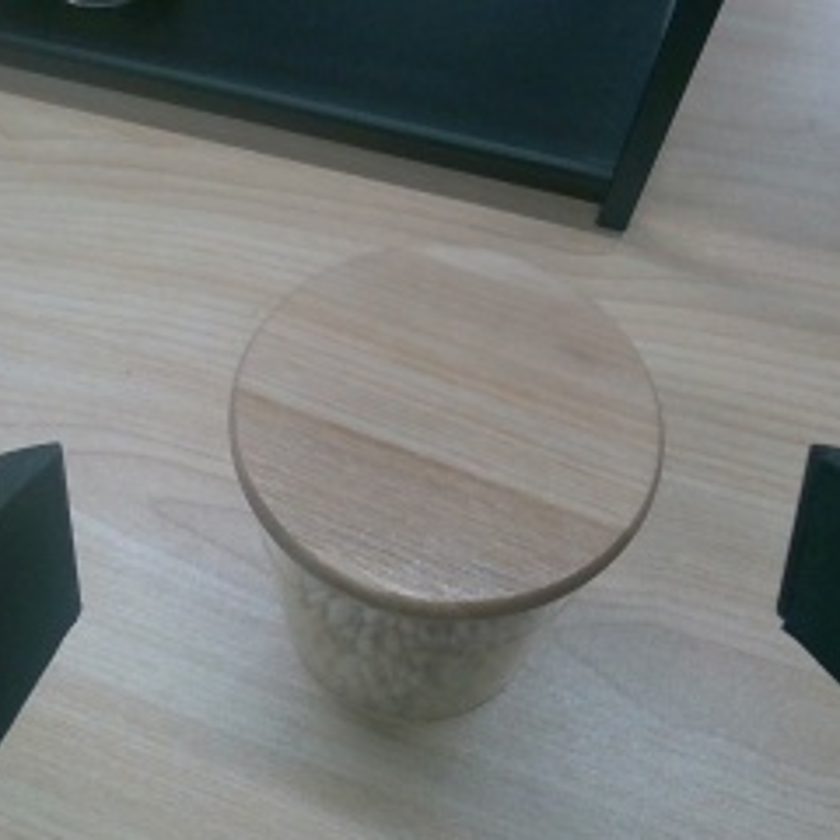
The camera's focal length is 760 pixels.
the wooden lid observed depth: 11.8 centimeters
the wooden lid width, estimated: 6.4 centimeters
